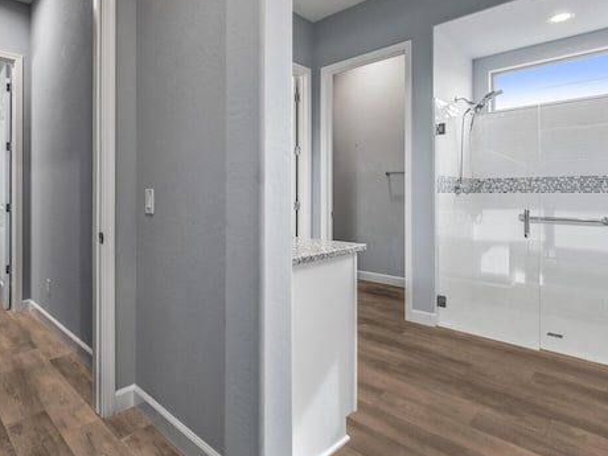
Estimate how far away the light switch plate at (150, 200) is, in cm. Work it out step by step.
Endpoints: (149, 188), (149, 215)
True size ≈ 12.9 cm
Apparent size = 215 - 188 = 27 px
Focal length ≈ 360 px
Depth = focal length × true size / apparent size = 360 × 12.9 / 27 = 172.0 cm
